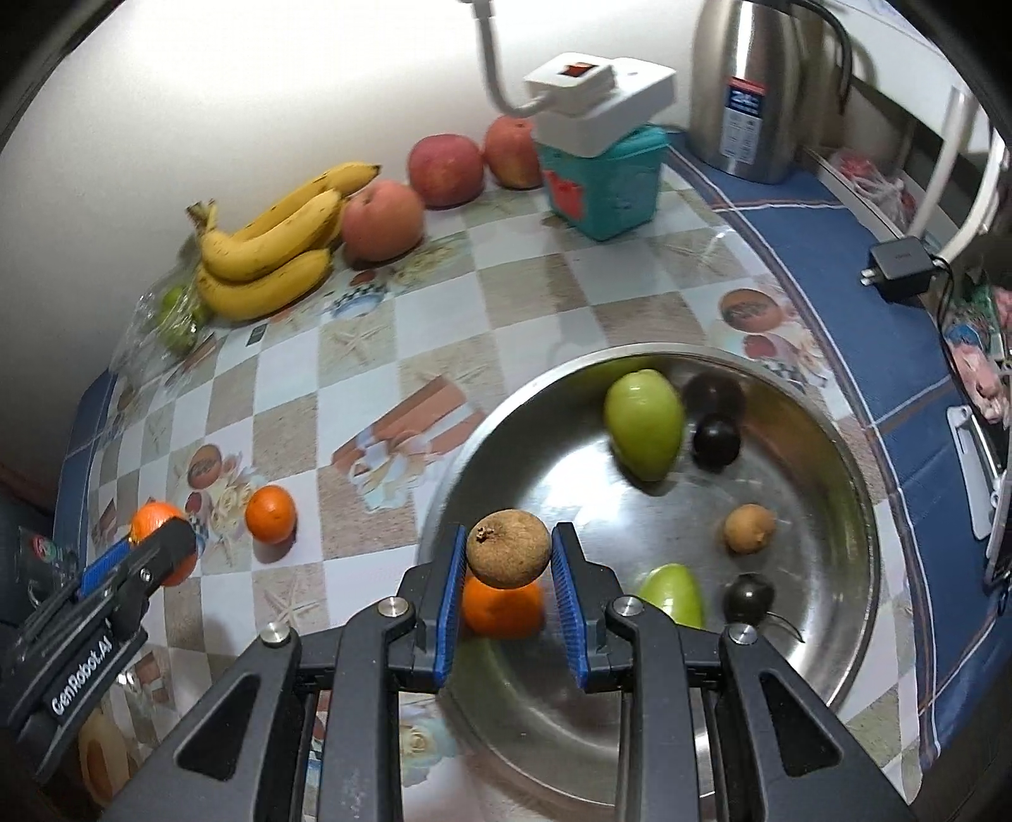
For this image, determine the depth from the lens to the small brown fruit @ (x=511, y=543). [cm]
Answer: 11.0 cm
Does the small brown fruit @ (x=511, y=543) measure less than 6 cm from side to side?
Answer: yes
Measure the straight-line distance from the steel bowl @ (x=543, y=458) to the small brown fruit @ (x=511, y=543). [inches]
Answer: 3.8 in
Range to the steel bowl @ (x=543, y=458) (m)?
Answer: 0.203 m
